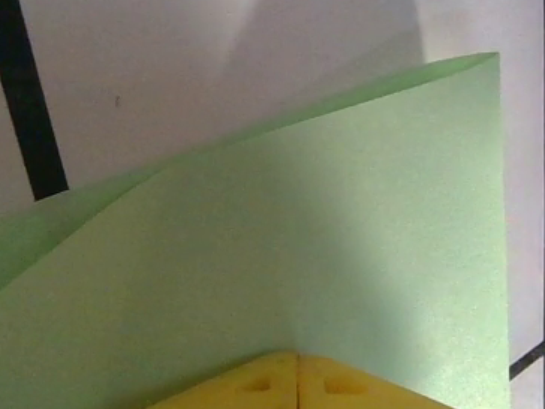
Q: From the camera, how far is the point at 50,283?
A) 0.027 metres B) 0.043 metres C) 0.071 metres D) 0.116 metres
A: C
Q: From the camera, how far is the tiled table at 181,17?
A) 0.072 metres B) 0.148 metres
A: A
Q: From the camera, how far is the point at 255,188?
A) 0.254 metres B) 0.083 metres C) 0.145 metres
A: B
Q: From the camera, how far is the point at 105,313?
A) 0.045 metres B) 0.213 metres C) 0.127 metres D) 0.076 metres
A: D
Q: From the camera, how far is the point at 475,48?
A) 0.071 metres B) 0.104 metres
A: B
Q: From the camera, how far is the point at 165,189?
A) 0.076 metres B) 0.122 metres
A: A
